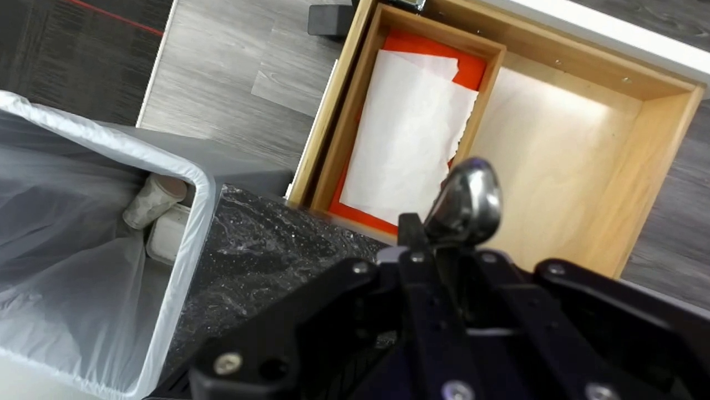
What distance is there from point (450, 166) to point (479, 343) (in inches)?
17.52

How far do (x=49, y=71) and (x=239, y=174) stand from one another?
0.959m

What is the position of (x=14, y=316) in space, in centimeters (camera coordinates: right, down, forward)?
(-52.6, 17.7, 62.4)

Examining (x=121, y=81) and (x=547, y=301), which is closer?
(x=547, y=301)

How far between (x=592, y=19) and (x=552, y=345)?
17.55 inches

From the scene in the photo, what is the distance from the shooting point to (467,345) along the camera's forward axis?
0.271 feet

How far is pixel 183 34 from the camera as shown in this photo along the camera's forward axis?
1244 millimetres

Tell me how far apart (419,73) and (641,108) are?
0.288 m

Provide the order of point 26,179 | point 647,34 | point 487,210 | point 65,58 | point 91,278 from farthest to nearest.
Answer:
1. point 65,58
2. point 91,278
3. point 26,179
4. point 647,34
5. point 487,210

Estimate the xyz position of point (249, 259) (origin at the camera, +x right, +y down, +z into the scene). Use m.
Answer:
(-0.107, 0.058, 0.400)

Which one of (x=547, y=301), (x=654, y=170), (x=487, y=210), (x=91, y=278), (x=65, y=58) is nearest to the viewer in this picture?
(x=547, y=301)

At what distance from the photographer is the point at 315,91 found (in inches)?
49.41

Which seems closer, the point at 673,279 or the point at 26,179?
the point at 26,179

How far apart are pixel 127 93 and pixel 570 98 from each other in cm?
125.4

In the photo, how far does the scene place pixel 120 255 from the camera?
0.845 m

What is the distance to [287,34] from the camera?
4.063ft

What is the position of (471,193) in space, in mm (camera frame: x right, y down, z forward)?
(35, -2, 126)

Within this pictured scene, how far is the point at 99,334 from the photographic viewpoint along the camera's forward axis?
65.3cm

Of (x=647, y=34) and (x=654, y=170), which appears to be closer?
(x=647, y=34)

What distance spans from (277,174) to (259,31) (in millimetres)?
476

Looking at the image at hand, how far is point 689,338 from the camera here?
92mm

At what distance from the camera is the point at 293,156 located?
1282mm

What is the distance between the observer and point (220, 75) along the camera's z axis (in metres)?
1.257
